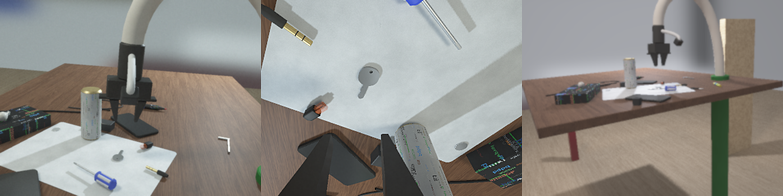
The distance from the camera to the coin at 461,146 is 12.9 in.
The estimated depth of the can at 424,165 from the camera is 8.5 in.
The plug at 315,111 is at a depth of 8.5 in.
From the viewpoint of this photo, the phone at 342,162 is 12.0 in away.
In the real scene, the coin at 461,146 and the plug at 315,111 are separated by 10.3 in, point to point.
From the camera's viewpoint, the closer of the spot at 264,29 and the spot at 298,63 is the spot at 264,29.
